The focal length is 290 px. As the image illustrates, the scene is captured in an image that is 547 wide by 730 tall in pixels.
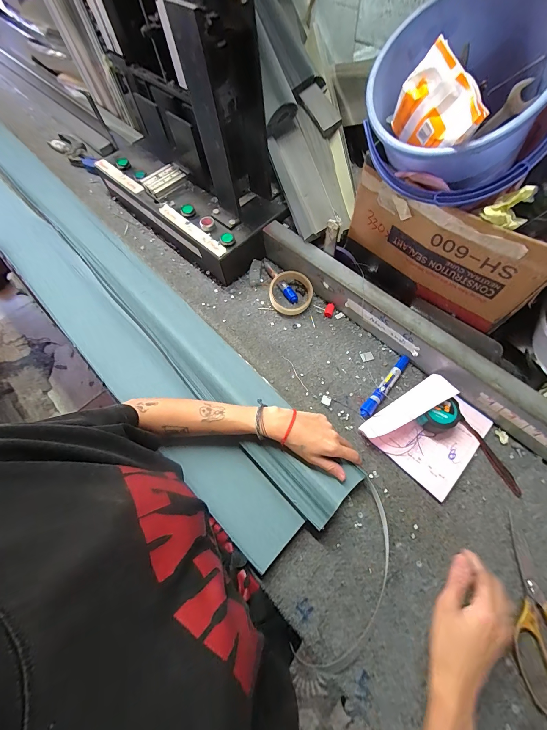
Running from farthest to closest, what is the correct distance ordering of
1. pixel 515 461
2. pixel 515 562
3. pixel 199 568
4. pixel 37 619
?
pixel 515 461, pixel 515 562, pixel 199 568, pixel 37 619

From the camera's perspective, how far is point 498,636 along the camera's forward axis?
1.005 ft

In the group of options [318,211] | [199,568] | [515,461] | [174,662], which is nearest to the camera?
[174,662]

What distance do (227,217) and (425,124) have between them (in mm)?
379

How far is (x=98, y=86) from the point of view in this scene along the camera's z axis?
757 mm

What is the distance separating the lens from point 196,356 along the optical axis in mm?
530

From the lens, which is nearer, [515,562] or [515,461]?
[515,562]

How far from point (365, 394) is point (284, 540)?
10.07 inches

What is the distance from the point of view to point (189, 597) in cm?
24.1

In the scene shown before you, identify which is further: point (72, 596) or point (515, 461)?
point (515, 461)

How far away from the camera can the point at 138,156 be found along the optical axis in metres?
0.688

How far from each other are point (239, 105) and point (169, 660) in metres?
0.661

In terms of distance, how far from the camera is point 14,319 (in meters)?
1.745

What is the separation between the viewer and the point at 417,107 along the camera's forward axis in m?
0.299

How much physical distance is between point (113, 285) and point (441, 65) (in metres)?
0.617

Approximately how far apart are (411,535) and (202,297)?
54.9cm

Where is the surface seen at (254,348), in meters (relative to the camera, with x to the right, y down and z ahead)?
(-0.032, -0.037, 0.559)

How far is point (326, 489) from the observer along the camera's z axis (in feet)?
1.392

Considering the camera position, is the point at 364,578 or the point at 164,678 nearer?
the point at 164,678

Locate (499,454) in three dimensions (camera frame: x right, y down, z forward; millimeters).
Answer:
(360, 138, 451)

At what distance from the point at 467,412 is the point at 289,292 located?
38.4 cm

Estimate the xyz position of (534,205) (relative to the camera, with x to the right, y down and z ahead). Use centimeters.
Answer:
(33.1, -20.3, 33.7)

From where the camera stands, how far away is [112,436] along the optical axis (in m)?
0.335
